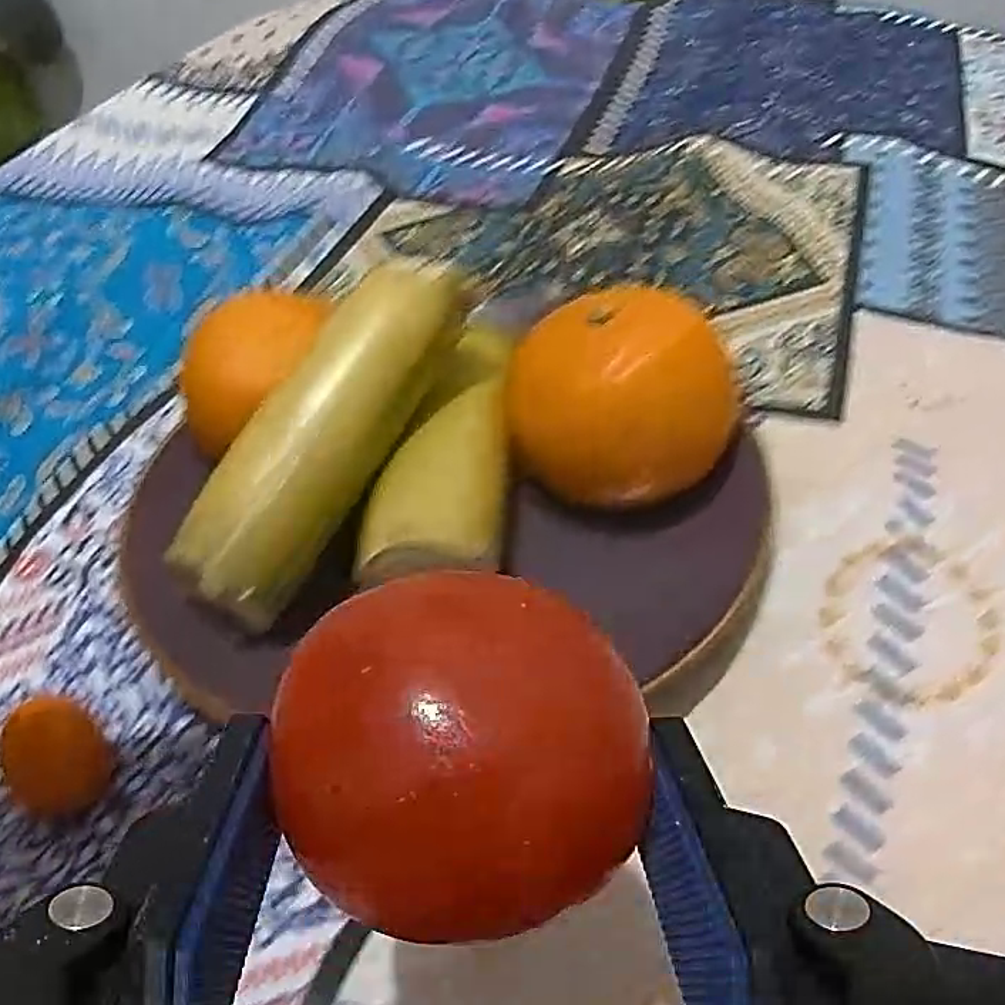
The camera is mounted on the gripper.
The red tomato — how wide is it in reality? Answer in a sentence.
The span of the red tomato from edge to edge is 5 centimetres.
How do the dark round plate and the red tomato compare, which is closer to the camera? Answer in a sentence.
In the depth comparison of the dark round plate and the red tomato, the closer one is the red tomato.
